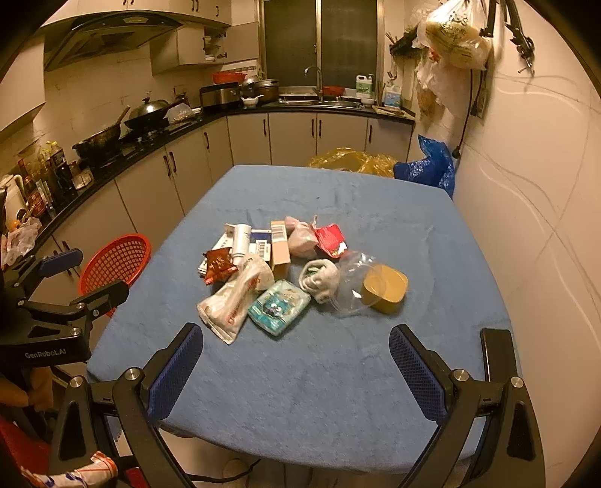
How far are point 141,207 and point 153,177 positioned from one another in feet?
0.581

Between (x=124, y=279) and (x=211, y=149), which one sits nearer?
(x=124, y=279)

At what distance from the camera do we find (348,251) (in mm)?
397

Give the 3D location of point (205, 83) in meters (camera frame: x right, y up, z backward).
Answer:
(-0.932, 1.833, -1.746)

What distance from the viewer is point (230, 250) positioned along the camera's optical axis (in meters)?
0.374

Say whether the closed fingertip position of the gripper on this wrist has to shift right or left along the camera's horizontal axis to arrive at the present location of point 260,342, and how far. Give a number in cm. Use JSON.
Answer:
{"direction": "left", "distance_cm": 4.7}

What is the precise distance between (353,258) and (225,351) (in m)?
0.242

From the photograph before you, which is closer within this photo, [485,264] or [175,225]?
[485,264]

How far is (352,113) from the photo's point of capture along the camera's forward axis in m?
1.378

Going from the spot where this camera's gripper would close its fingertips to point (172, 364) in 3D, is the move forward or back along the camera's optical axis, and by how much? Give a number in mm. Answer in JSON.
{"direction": "back", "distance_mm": 53}

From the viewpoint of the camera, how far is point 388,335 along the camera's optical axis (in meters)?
0.293

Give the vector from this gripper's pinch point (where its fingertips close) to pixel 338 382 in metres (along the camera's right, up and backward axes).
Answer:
(0.051, -0.113, -0.119)

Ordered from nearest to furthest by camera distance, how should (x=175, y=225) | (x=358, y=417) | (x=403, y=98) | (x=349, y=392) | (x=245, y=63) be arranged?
1. (x=358, y=417)
2. (x=349, y=392)
3. (x=175, y=225)
4. (x=403, y=98)
5. (x=245, y=63)

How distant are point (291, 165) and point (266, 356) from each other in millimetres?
1746

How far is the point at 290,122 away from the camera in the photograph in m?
1.514

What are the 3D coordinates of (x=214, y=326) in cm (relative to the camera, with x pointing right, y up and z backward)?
(-11.0, -9.2, -29.5)

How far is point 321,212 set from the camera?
19.85 inches

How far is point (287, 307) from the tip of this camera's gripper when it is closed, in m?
0.181

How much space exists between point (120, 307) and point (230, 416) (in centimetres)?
27.3

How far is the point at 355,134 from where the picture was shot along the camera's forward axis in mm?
1476

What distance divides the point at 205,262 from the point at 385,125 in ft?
5.268

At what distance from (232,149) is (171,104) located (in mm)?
763

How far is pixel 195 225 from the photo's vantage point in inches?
18.75

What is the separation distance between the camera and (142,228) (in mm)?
1005

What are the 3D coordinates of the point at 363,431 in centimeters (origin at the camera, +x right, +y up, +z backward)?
(7.8, -19.6, -20.1)

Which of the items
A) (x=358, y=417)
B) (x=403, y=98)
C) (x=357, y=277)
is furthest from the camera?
(x=403, y=98)

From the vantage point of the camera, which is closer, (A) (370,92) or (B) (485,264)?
(B) (485,264)
